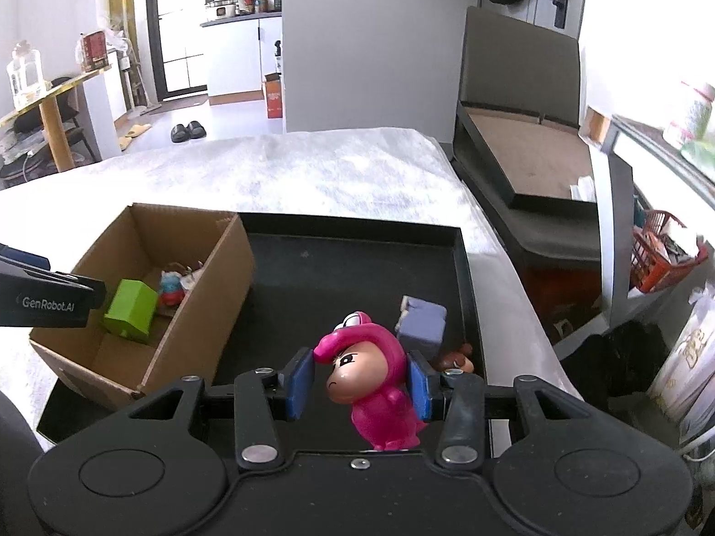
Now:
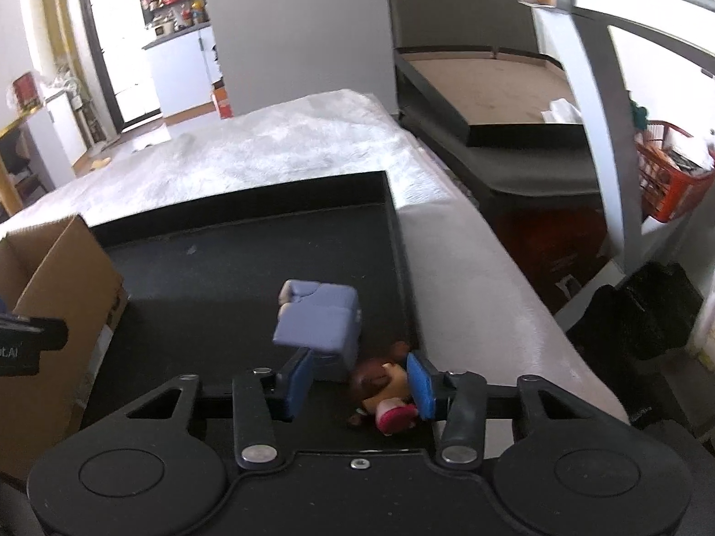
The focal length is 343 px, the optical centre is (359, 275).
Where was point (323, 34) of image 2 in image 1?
[384, 55]
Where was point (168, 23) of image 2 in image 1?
[230, 6]
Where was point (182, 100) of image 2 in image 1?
[230, 84]
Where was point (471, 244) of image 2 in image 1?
[508, 289]
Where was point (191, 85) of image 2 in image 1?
[242, 72]
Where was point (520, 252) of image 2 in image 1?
[531, 295]
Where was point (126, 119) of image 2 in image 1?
[169, 88]
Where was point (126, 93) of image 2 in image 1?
[174, 63]
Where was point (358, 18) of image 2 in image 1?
[419, 46]
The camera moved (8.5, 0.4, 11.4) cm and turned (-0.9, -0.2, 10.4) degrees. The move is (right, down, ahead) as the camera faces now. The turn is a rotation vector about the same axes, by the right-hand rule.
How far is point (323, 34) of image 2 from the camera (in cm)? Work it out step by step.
Match in image 1: (384, 55)
Lens distortion: too large to triangulate
Estimated depth ≈ 118.0 cm
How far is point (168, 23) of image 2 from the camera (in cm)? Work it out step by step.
Match in image 1: (230, 6)
Lens distortion: too large to triangulate
Estimated depth ≈ 166.7 cm
